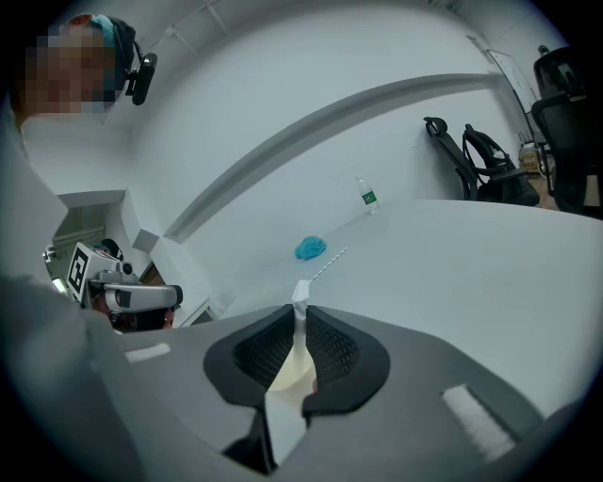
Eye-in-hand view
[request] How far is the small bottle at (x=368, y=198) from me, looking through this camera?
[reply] 700 millimetres
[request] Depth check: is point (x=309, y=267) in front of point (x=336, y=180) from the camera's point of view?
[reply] yes
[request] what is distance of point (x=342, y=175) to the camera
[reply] 956 millimetres
